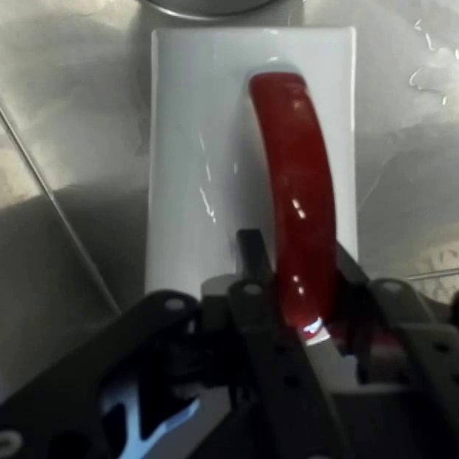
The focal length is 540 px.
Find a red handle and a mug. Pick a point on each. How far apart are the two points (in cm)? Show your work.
Red handle: pixel (298, 164), depth ≈ 14.1 cm
Mug: pixel (216, 168), depth ≈ 18.1 cm
Gap in the image plane ≈ 2.0 cm
Depth gap = 18.1 - 14.1 = 4.0 cm
Distance = √(gap in the image plane² + depth gap²) = √(2.0² + 4.0²) = 4.5 cm
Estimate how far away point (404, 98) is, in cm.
29.6
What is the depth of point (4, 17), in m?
0.27
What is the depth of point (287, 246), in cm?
14.0
